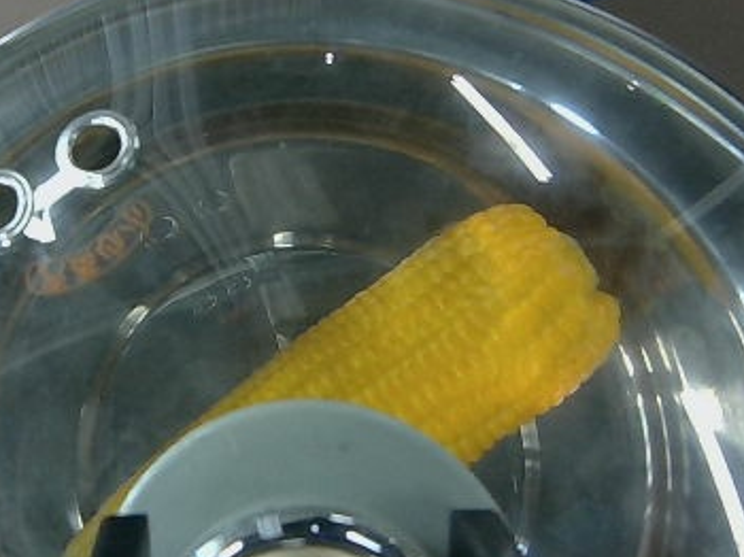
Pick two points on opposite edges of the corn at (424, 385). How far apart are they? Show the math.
Physical size ≈ 4.8 cm
Edge pixels: (359, 297), (478, 457)
Apparent size = √((478 - 359)² + (457 - 297)²) = 199 px
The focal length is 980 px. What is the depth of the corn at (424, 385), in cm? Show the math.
Depth = focal length · physical size / apparent size = 980 · 4.8 / 199 = 23.6 cm
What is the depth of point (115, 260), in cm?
27.3
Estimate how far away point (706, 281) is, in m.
0.210
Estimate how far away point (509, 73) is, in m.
0.212
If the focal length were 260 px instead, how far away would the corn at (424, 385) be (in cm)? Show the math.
Depth = focal length · physical size / apparent size = 260 · 4.8 / 199 = 6.3 cm
